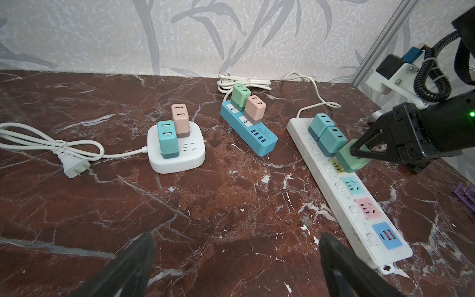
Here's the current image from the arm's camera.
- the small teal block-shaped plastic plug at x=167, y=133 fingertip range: 20.9 cm.
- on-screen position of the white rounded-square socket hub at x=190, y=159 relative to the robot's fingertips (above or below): Above.
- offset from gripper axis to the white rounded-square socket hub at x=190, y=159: Left 7.8 cm, down 6.1 cm.
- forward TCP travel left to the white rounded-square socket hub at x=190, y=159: 19.3 cm.
